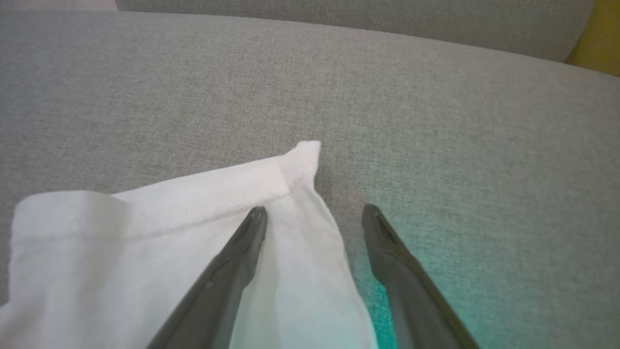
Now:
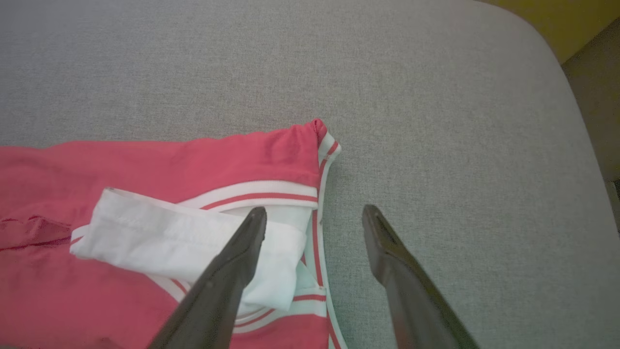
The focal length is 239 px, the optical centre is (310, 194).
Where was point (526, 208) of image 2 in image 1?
out of view
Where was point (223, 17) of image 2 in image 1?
[277, 128]
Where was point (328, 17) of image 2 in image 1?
[509, 155]
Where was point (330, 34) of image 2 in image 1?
[520, 213]
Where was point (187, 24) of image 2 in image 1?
[198, 141]
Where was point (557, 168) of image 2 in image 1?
out of view
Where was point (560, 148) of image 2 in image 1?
out of view
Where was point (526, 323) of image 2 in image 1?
out of view
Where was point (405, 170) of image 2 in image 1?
out of view
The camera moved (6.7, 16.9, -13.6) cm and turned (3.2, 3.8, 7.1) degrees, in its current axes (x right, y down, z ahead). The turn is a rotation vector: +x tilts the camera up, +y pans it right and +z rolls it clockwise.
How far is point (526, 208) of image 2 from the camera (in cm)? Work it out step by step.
Match in image 1: out of view, so can't triangulate
Depth: about 19.4 cm
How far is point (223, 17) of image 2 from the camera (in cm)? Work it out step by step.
Match in image 1: (277, 128)
Lens distortion: small
Corrected for the turn = (277, 128) rotated by (-3.2, -3.8, -7.1) degrees = (254, 147)
Parallax in y = 147 - 17 = 130 px
Pixels from centre = 147 - 194 = -47 px
Depth = (focal length * move down - pixels from centre * move ahead) / parallax = (239 * 16.9 - (-47) * (-13.6)) / 130 = (4039.1 - 639.2) / 130 = 3399.9 / 130 = 26.2 cm
